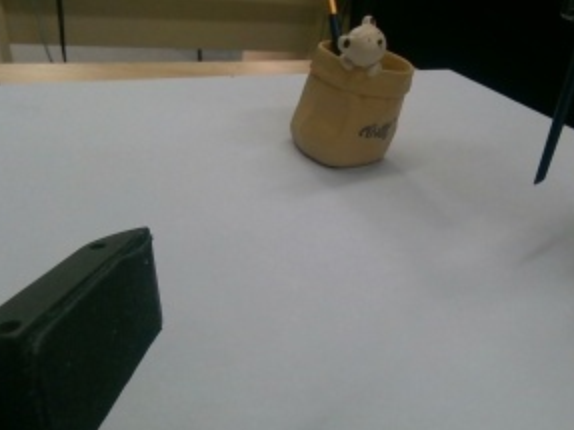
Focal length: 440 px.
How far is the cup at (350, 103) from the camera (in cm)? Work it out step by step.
Physical size ≈ 7.4 cm
Edges: (329, 167), (362, 68)
Size in pixels = sqrt((362 - 329)^2 + (167 - 68)^2) = 104 px
Depth = focal length * physical size / size in pixels = 440 * 7.4 / 104 = 31.3 cm
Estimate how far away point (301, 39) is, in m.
1.875
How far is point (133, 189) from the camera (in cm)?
25.7
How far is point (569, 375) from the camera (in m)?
0.218
